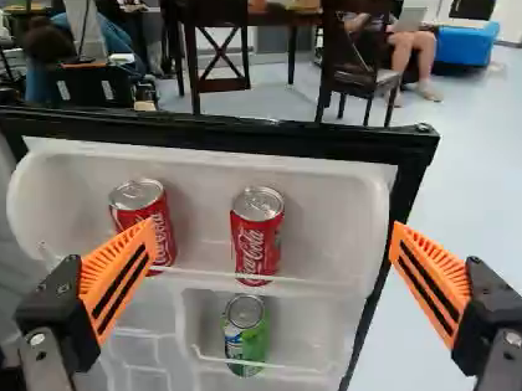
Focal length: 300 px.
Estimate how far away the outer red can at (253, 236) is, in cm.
30.0
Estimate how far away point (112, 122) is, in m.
0.30
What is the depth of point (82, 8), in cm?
138.8
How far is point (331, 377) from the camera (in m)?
0.40
